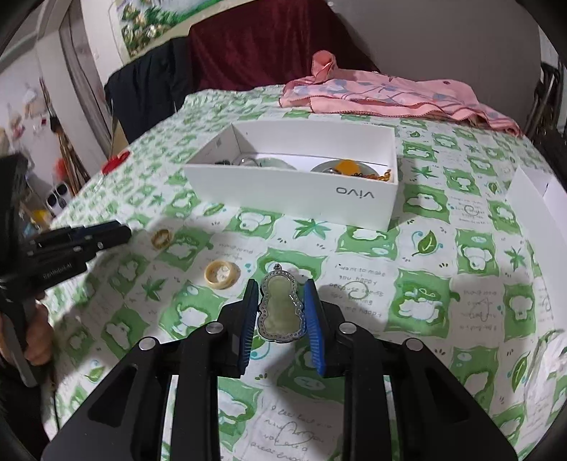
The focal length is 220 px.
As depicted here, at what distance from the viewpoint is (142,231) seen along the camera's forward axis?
20.4cm

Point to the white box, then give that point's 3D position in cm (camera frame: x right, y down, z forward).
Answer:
(296,198), at (1.0, -2.4, 16.6)

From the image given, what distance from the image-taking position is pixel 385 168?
0.20 m

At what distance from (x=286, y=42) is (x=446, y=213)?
53.7cm

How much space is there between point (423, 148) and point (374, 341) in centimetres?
25.3

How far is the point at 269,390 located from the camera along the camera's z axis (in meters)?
0.10

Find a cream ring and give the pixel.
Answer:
(221, 273)

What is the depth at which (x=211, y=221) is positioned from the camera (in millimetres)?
195

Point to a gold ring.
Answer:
(162,238)

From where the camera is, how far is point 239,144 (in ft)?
0.85

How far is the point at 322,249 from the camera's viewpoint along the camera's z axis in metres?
0.15

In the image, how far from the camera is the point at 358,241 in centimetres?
15.3

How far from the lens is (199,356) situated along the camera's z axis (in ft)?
0.20

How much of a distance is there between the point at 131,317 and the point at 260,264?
11.5 centimetres

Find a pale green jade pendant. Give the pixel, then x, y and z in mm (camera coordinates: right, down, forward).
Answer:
(280, 309), at (-1, 42, 114)

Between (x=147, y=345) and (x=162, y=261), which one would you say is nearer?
(x=147, y=345)

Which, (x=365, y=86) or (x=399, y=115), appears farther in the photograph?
(x=365, y=86)

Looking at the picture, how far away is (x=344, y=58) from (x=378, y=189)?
2.011 ft

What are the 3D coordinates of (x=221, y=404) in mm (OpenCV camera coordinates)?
(-34, 97, 92)

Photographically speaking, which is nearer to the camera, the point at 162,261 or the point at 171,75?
the point at 162,261

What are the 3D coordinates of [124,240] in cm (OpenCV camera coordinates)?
(-15.5, 1.0, 17.6)
